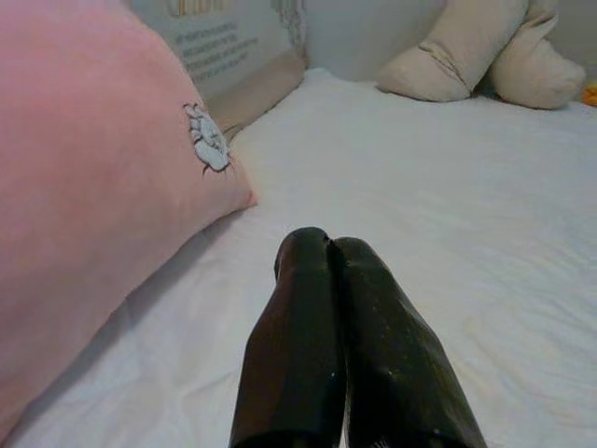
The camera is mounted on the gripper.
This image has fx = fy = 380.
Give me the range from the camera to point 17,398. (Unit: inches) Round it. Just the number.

9

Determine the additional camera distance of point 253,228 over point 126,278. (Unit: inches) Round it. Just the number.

6

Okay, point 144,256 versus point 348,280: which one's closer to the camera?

point 348,280

